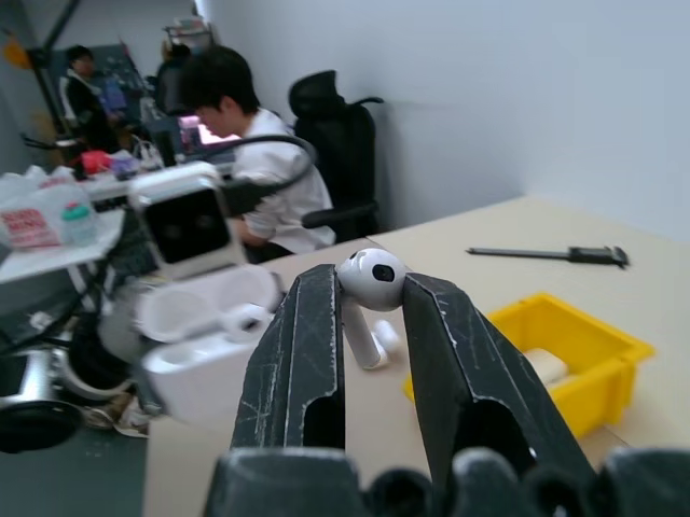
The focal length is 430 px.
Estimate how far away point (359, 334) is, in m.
0.120
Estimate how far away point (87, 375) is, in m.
0.335
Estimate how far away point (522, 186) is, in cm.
93.1
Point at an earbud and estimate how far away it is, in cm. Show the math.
Position in the image: (372, 275)
Edge pixels: (366, 307), (374, 249)
Apparent size = √((374 − 366)² + (307 − 249)²) = 59 px
True size ≈ 1.3 cm
Depth = focal length × true size ÷ apparent size = 430 × 1.3 ÷ 59 = 9.5 cm
